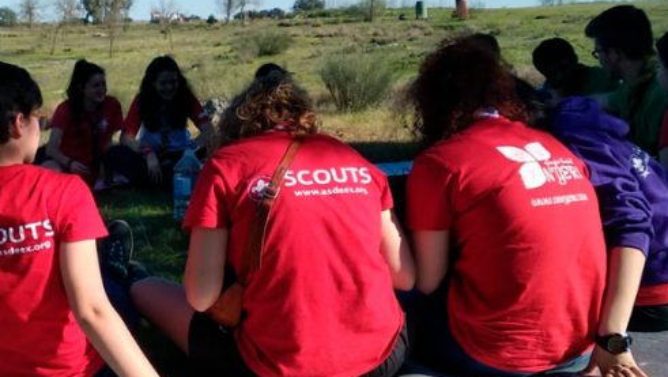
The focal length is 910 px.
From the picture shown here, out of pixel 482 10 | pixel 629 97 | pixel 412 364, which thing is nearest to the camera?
pixel 412 364

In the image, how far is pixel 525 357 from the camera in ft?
9.61

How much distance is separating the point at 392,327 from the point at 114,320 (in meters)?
0.85

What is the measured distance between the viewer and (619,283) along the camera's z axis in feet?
9.58

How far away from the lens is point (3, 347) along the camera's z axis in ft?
8.81

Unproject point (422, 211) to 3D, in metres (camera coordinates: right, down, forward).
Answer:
(0.27, 0.07, 2.77)

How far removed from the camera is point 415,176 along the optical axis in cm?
276

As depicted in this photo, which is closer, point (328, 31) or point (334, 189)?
point (334, 189)

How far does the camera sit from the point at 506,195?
8.85 feet

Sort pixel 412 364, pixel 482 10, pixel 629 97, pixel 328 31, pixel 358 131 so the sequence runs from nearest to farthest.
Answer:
1. pixel 412 364
2. pixel 629 97
3. pixel 358 131
4. pixel 328 31
5. pixel 482 10

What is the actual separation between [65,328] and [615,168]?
5.99 ft

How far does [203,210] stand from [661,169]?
1713 mm

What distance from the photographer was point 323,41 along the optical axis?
125 ft

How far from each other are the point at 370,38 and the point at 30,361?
36609 millimetres

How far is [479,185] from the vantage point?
271 centimetres

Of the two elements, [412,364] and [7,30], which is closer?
[412,364]

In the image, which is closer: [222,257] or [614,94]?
[222,257]

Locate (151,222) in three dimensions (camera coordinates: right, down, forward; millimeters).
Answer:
(-1217, 227, 6053)

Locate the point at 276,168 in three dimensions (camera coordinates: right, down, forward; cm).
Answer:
(-16, -6, 253)

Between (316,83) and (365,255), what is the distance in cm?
1652

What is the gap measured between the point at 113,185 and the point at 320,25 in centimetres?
4482

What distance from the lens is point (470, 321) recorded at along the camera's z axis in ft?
9.63

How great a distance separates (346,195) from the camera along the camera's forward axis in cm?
258
